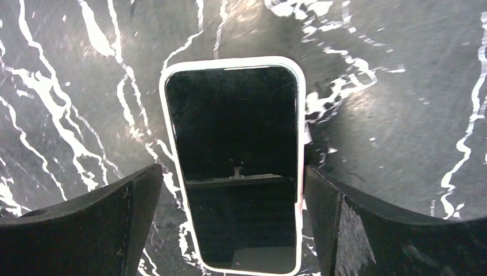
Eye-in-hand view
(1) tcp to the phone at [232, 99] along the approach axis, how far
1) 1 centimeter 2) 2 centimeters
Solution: 2) 2 centimeters
